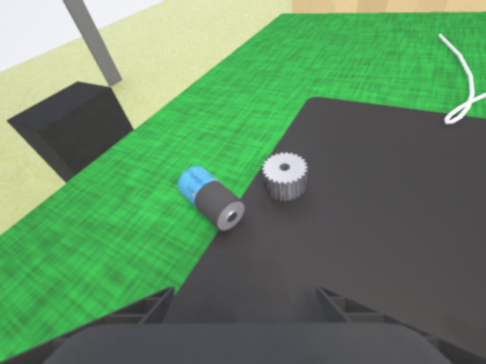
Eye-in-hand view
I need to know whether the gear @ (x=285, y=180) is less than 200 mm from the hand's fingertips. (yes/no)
Yes

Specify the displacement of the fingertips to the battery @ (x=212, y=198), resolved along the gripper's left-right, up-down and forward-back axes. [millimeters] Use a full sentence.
I can touch the battery @ (x=212, y=198) with my fingertips by moving 22 mm left, 41 mm up and 46 mm forward.

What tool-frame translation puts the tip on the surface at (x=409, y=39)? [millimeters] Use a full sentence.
In the tool frame, the surface at (x=409, y=39) is offset from the fingertips by 234 mm right, 249 mm up and 241 mm forward.

